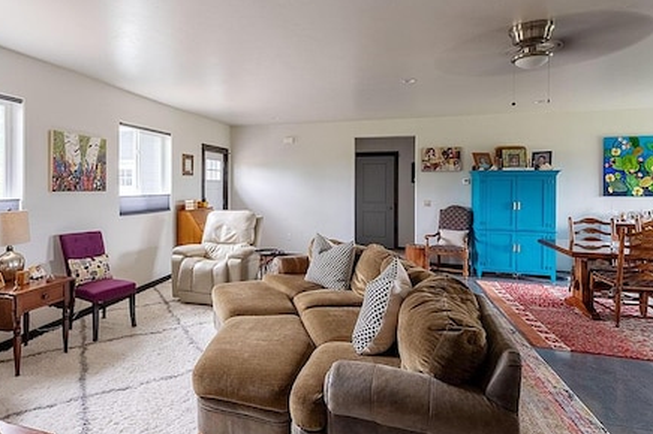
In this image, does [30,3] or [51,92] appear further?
[51,92]

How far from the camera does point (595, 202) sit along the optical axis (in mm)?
7002

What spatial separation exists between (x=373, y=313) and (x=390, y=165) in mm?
7299

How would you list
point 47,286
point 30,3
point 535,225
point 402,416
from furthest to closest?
point 535,225
point 47,286
point 30,3
point 402,416

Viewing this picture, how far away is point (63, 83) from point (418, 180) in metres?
5.50

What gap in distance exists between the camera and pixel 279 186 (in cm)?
791

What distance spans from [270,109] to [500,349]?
5347 millimetres

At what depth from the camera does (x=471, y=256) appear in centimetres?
713

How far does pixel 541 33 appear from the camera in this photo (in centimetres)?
335

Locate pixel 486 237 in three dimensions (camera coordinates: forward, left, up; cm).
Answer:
(691, -237, -32)

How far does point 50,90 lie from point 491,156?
6219mm

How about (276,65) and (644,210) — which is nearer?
(276,65)

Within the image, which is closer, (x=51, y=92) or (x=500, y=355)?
(x=500, y=355)

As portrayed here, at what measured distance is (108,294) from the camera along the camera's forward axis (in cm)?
347

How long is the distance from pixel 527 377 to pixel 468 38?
259 cm

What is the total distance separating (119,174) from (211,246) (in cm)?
141

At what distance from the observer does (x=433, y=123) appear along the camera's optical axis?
24.3ft

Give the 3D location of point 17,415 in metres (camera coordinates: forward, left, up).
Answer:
(2.23, 1.81, -1.17)

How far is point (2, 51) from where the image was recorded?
323 cm

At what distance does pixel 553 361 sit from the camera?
11.8ft

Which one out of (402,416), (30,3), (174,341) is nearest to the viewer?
(402,416)

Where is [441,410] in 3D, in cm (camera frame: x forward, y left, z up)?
(166, -42, -73)

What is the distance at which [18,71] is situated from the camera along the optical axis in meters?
3.39
